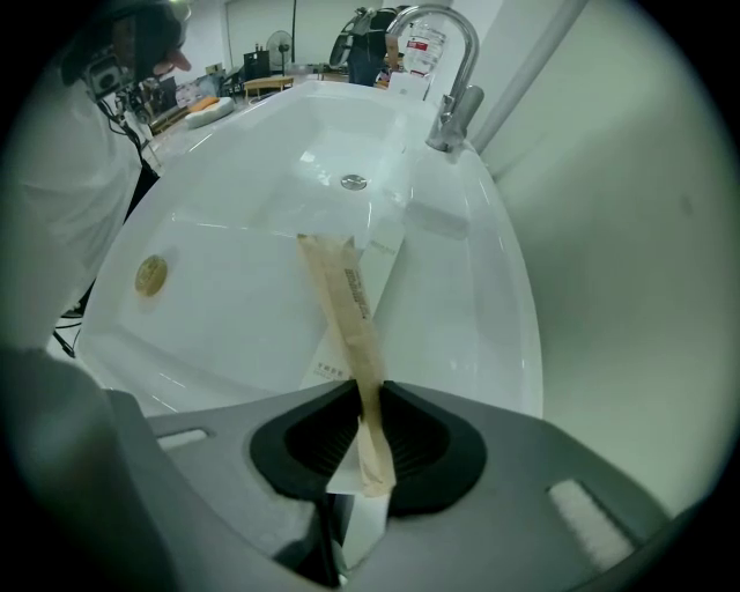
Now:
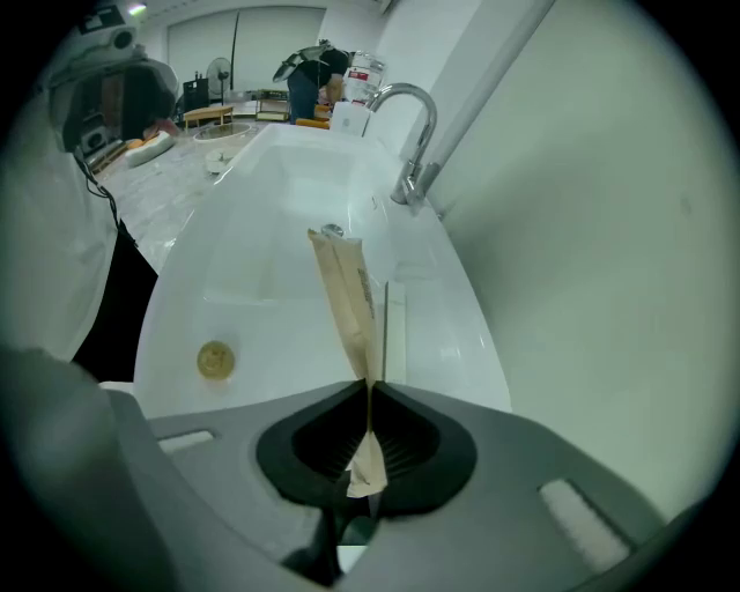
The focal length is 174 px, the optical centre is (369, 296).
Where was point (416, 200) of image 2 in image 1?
[454, 140]
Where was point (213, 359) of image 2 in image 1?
[147, 272]
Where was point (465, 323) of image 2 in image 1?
[498, 309]
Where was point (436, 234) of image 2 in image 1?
[476, 181]
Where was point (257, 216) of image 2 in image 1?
[272, 158]
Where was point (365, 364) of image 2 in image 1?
moved
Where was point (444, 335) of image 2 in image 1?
[456, 322]
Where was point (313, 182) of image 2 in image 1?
[348, 135]
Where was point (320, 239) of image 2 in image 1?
moved
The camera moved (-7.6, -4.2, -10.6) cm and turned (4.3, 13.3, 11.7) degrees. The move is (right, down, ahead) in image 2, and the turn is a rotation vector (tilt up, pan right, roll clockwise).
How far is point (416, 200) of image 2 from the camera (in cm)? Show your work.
Same point in image 1: (454, 140)
Lens distortion: too large to triangulate
Depth ≈ 36.3 cm
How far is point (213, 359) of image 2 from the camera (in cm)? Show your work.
Same point in image 1: (147, 272)
Lens distortion: too large to triangulate
Depth ≈ 15.6 cm
